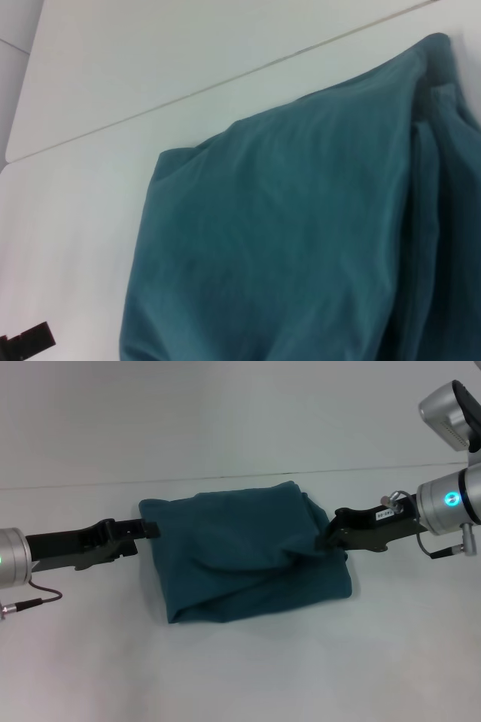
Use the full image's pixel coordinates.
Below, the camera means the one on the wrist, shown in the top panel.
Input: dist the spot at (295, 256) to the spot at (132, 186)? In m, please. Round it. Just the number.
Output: 0.27
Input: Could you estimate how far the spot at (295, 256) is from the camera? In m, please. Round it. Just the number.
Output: 0.26
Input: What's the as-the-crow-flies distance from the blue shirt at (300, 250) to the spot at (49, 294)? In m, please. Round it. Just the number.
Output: 0.38
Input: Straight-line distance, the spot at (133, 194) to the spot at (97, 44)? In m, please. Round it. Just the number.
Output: 0.29
